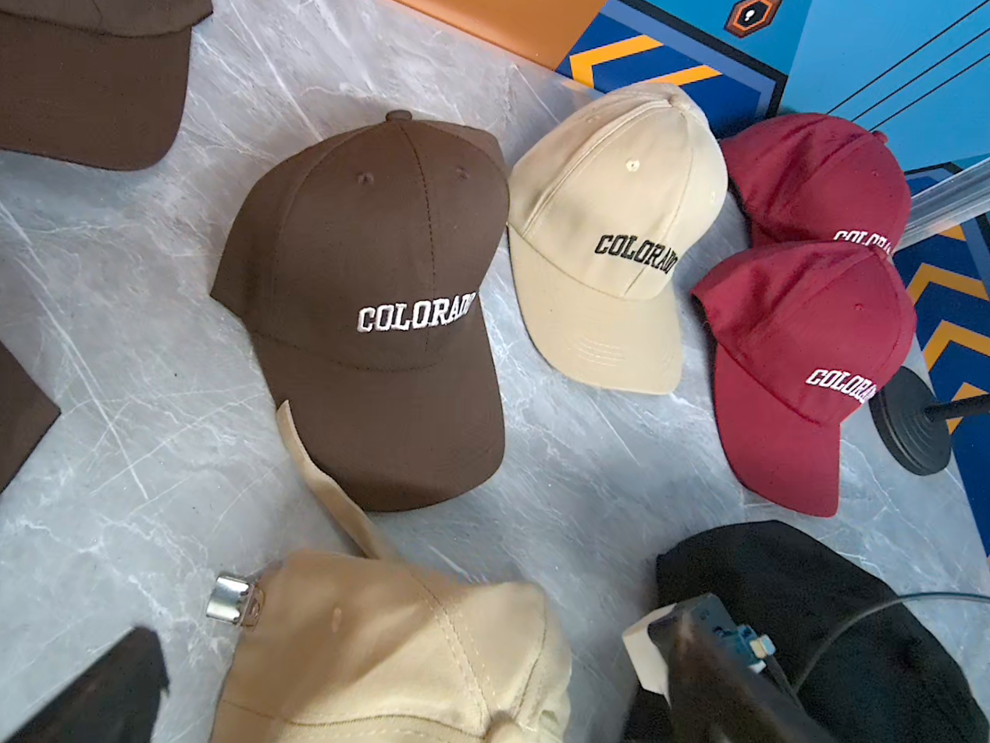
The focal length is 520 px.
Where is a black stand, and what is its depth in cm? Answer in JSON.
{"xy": [907, 410], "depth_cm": 56.7}
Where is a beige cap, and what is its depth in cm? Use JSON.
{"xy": [621, 182], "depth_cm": 38.7}
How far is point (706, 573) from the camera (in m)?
0.36
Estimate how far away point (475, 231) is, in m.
0.30
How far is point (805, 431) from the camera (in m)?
0.46
